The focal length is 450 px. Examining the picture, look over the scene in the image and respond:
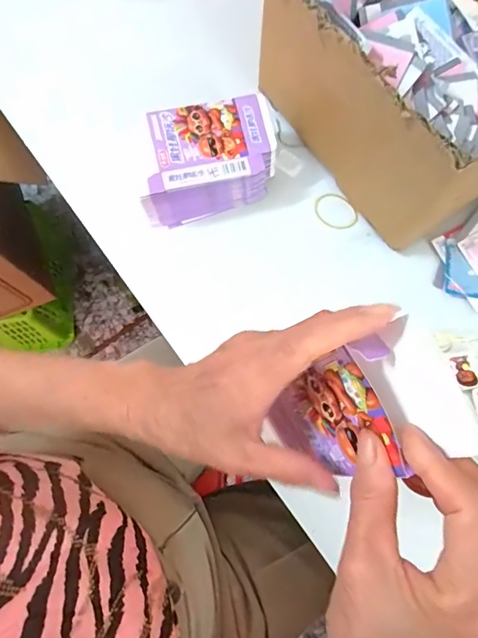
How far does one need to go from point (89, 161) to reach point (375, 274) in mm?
567

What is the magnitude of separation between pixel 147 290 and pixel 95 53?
37.7cm

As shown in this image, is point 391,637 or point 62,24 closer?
point 391,637

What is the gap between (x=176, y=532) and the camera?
39.7cm

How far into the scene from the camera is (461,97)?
437 millimetres

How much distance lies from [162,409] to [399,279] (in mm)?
312

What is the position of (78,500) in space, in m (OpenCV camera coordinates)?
(-0.113, 0.127, 0.317)

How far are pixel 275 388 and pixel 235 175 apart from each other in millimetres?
287

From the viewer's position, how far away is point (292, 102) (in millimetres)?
487

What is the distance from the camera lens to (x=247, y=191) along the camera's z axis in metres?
0.473

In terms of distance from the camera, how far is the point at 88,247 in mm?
1158

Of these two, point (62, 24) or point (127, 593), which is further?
point (62, 24)

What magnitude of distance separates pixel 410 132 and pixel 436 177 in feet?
0.137

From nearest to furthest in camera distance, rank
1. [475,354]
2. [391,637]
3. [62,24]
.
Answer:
[391,637], [475,354], [62,24]

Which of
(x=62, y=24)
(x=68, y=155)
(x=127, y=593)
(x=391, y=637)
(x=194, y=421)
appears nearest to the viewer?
(x=391, y=637)

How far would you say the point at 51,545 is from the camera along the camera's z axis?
26.8 cm

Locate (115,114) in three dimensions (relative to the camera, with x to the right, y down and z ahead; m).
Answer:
(-0.198, -0.329, 0.728)

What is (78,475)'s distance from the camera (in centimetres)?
35.3

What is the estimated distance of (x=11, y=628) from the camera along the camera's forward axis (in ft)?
0.753

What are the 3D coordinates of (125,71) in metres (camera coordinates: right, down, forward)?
(-0.170, -0.369, 0.674)

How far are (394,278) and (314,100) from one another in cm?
19.9

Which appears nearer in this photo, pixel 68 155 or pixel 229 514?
pixel 229 514

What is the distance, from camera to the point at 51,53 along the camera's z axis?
67.4cm
